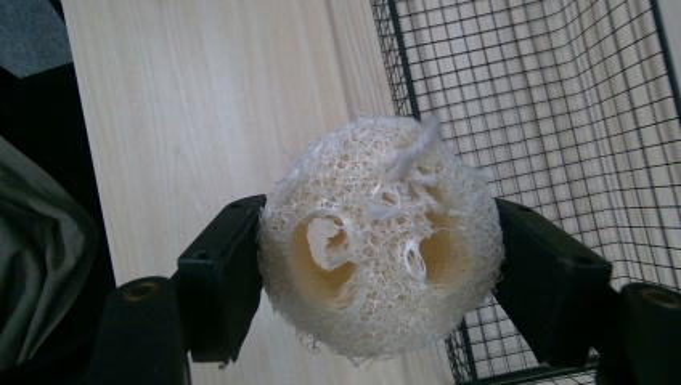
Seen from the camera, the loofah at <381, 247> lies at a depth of 3 in.
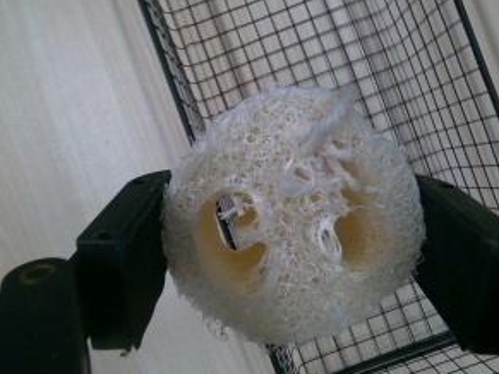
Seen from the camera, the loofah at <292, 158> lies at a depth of 3 in.
